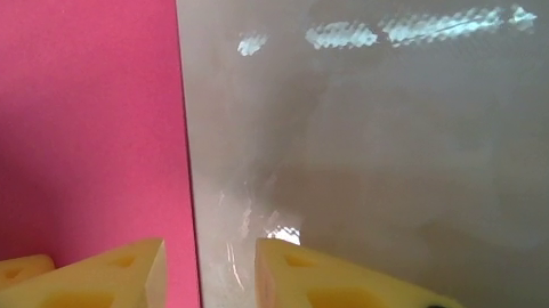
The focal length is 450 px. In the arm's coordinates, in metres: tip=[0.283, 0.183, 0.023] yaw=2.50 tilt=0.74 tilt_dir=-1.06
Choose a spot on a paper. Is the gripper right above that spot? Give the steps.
Paper: at (50, 84)
Where the gripper would land: (253, 231)
Error right in the image ≈ -0.061 m
Error up in the image ≈ 0.030 m
Image right, in the arm's axes = (cos(yaw), sin(yaw)) = (cos(2.50), sin(2.50)) = (-0.801, 0.598)
Image up, in the arm's axes = (-sin(yaw), cos(yaw)) = (-0.598, -0.801)
Move = error right * image right + error up * image up = -0.061 * (-0.801, 0.598) + 0.030 * (-0.598, -0.801) = (0.031, -0.061) m
New position = tip + move = (0.283, 0.183) + (0.031, -0.061) = (0.314, 0.122) m
Length of the move = sqrt(0.031^2 + (-0.061)^2) = 0.068 m
Lined up (within 0.02 m)? 0.068 >= 0.02, so no
